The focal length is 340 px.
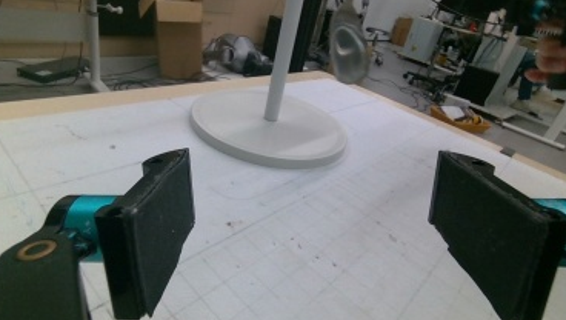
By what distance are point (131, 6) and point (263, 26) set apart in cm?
137.3

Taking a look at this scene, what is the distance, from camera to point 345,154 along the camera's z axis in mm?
430

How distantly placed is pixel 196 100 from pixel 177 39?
1.92 meters

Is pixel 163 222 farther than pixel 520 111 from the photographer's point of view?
No

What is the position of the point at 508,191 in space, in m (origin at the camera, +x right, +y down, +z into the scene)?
(0.050, 0.007, 0.074)

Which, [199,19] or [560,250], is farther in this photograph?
[199,19]

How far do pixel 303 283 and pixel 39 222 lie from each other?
0.19 metres

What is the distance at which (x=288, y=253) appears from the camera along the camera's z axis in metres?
0.26

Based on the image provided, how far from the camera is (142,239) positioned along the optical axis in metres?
0.07

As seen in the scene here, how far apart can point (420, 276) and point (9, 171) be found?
1.137 ft

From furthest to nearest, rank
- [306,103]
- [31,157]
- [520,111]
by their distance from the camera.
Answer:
[520,111]
[306,103]
[31,157]

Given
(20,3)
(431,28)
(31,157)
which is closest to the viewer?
(31,157)

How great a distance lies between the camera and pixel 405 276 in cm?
26.6

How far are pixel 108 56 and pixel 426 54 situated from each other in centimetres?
344.1

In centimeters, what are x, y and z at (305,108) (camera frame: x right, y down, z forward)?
(3.4, -7.8, 50.6)

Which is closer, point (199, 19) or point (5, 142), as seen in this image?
point (5, 142)

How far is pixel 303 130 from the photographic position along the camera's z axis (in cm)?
44.1

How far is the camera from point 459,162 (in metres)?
0.09

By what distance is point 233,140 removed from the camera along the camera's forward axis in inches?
14.75

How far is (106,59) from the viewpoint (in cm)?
232.3

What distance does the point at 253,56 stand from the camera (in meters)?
2.54

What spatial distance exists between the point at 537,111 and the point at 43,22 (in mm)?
4389

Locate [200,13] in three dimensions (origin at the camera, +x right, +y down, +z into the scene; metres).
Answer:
(-0.518, -0.925, 2.073)
